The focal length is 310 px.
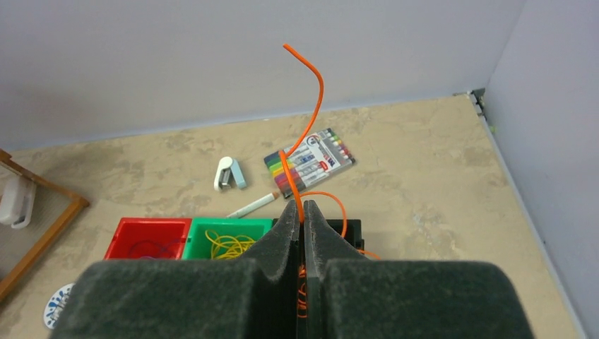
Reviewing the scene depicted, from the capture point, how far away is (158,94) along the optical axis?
59.6cm

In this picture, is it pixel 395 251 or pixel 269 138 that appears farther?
pixel 269 138

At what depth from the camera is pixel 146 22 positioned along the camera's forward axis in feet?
1.560

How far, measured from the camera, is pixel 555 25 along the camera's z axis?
406 mm

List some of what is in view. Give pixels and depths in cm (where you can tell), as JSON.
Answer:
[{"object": "orange cable", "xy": [321, 92]}, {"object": "pen", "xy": [251, 206], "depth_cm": 52.3}]

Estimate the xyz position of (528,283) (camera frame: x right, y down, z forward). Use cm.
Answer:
(29.6, 14.5, 40.2)

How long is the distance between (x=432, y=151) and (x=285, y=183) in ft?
0.868

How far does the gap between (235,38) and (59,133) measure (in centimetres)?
49.1

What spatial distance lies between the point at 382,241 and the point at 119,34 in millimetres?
532

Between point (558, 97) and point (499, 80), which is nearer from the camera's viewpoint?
point (558, 97)

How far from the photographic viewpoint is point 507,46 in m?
0.522

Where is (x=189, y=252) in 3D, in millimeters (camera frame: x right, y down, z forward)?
(-158, 106, 417)

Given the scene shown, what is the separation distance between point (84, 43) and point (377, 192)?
54.6 centimetres

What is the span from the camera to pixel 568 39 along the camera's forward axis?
386mm

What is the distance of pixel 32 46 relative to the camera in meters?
0.506

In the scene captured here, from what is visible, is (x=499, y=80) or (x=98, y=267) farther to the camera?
(x=499, y=80)

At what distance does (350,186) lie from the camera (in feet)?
1.718

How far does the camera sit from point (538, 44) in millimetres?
442
